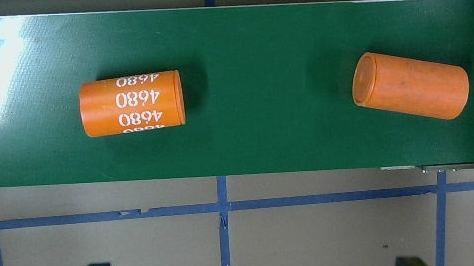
depth at the orange cylinder at <392, 83>: 38.2 centimetres
the orange cylinder at <392, 83> width across: 4.4 centimetres
